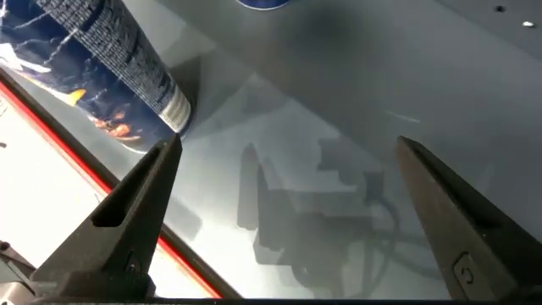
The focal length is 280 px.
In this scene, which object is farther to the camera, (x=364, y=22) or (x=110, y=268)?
(x=364, y=22)

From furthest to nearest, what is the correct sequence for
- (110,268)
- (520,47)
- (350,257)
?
(520,47)
(350,257)
(110,268)

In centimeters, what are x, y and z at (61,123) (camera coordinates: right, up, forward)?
(-18.3, 2.5, 24.1)

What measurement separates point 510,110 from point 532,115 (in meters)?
0.017

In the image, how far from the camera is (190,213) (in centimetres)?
21.7

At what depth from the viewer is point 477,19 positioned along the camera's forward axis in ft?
0.817

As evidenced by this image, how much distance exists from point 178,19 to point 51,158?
169mm

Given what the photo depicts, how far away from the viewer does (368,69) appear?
0.802ft

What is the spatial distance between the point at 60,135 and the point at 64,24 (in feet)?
0.563

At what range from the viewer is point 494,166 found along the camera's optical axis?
0.216 meters

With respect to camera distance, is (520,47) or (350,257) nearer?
(350,257)

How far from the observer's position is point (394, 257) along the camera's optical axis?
7.88 inches

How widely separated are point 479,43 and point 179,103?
26.5 cm

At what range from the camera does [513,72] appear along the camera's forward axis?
0.774ft

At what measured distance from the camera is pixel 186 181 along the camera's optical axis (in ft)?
0.735

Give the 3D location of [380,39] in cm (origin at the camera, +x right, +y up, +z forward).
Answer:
(10.2, 10.4, 25.2)

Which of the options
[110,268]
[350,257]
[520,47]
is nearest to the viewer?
[110,268]

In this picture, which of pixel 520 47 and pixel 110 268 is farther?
pixel 520 47

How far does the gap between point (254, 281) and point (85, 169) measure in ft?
0.542

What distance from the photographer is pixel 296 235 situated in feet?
0.680

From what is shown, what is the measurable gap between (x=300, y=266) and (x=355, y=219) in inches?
2.12

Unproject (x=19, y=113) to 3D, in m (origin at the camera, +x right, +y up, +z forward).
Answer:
(-0.219, 0.034, 0.241)

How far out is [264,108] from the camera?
0.238 metres
